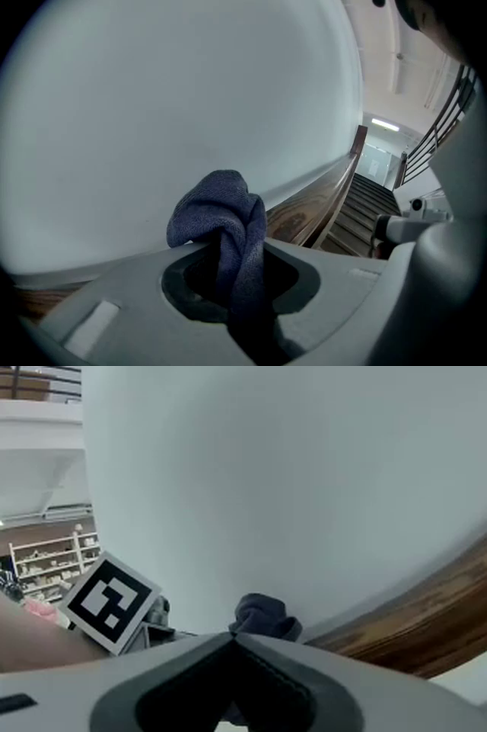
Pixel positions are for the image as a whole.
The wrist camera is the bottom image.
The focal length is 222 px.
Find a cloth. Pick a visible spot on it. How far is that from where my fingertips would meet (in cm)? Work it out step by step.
Where the fingertips would meet: at (227, 634), depth ≈ 10.7 cm
Cloth: at (266, 616), depth ≈ 23.3 cm
Ahead = object depth − fingertip depth = 23.3 − 10.7 = 12.6 cm
Right of the fingertips ≈ 3.4 cm
Down from the fingertips ≈ 4.1 cm
Straight-line distance = √(ahead² + right² + down²) = √(12.6² + 3.4² + 4.1²) = 13.7 cm
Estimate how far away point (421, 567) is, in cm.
17.8
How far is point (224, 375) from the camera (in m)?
0.270
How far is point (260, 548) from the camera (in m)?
0.286
